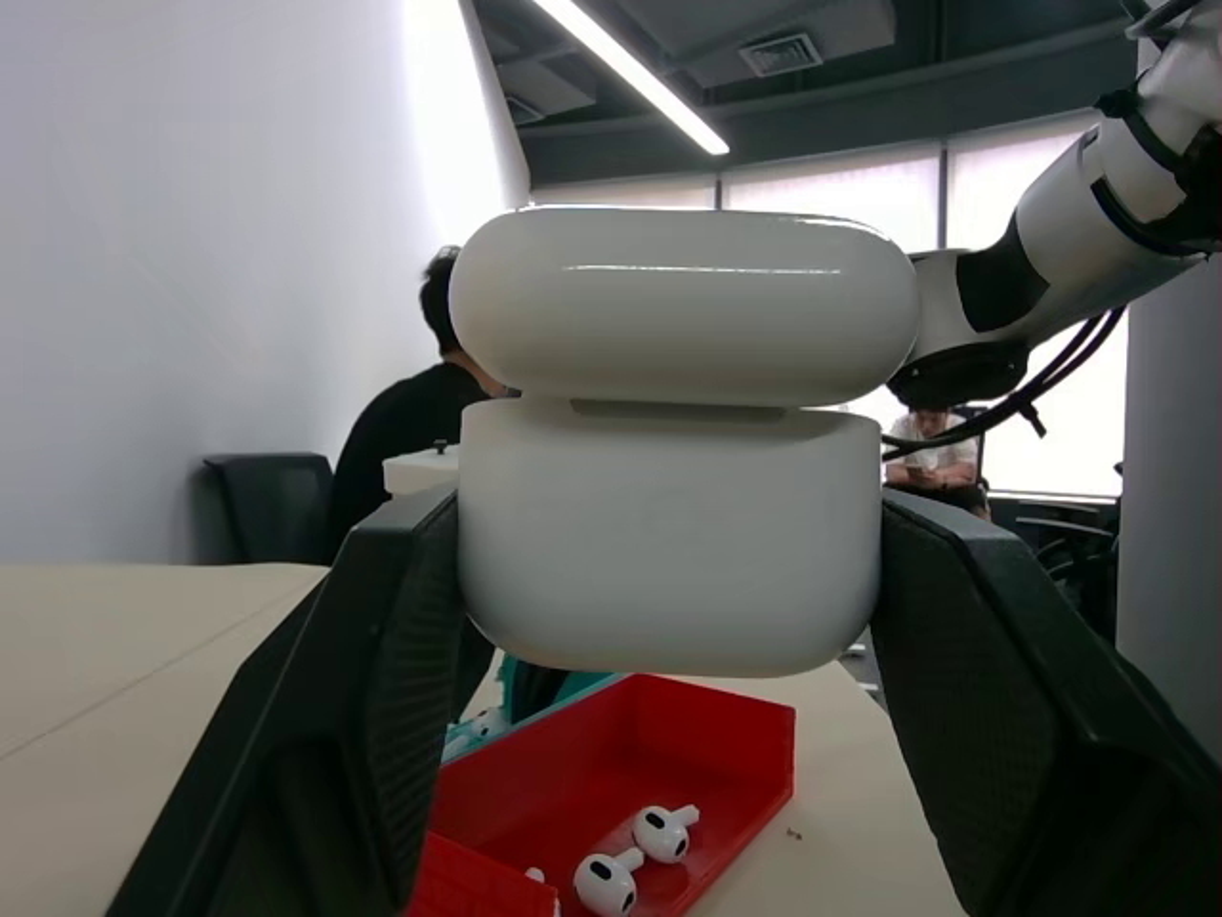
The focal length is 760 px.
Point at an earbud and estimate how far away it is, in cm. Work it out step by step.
Pixel: (659, 831)
Edges: (632, 833), (688, 833)
Size in pixels = 688 - 632 = 56 px
Physical size ≈ 1.9 cm
Distance from the camera = focal length · physical size / size in pixels = 760 · 1.9 / 56 = 25.8 cm
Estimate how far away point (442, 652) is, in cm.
8.1
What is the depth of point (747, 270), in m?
0.077
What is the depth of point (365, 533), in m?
0.078
